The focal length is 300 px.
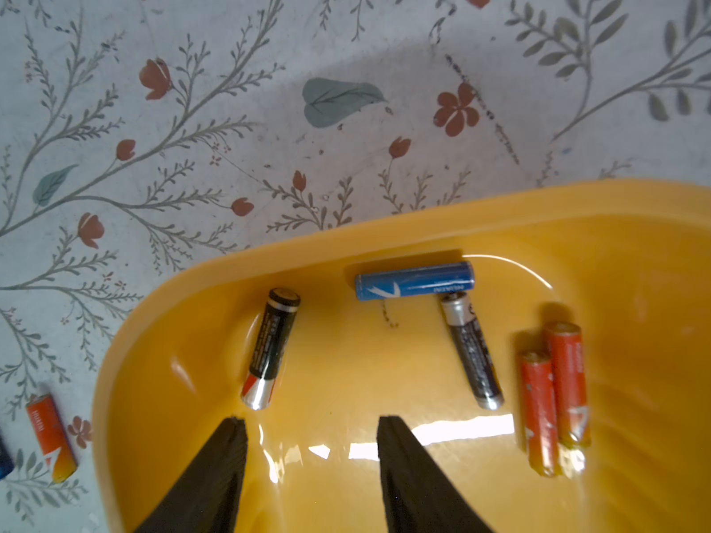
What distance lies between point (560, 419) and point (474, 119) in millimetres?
108

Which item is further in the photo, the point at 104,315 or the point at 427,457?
the point at 104,315

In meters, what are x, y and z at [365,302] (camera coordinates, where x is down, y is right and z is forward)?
(0.014, 0.003, 0.123)

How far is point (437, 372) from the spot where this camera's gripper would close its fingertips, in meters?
0.05

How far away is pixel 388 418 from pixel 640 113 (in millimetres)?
128

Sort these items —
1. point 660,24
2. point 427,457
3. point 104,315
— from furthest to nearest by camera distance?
point 104,315, point 660,24, point 427,457

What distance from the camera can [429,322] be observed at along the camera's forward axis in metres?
0.12

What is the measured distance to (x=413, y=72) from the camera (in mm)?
115

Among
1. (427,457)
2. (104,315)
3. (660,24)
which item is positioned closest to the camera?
(427,457)

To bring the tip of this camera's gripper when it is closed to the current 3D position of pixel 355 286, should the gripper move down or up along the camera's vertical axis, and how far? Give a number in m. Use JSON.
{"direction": "up", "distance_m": 0.042}

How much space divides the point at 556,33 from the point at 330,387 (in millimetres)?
147

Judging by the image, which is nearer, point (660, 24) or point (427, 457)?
point (427, 457)

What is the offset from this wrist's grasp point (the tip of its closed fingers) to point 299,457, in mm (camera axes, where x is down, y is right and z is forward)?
(29, -13, 35)

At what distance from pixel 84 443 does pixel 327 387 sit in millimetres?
143

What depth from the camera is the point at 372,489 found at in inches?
5.16

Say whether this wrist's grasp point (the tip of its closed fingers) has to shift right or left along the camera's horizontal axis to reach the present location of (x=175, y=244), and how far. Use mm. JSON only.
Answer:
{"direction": "left", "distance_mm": 72}

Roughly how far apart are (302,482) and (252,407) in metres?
0.04

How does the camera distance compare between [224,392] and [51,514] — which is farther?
[51,514]

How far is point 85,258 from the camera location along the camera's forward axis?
0.437 feet

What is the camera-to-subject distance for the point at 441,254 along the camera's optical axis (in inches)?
4.78

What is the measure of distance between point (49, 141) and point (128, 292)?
0.256ft

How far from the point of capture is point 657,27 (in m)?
0.11

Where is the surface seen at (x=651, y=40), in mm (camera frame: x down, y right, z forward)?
(-70, 96, 111)

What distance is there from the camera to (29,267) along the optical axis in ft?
0.44

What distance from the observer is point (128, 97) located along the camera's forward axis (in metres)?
0.12

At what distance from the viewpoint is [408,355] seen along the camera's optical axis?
123 millimetres

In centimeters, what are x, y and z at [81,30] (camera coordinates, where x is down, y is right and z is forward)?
(-10.0, -12.4, 11.9)
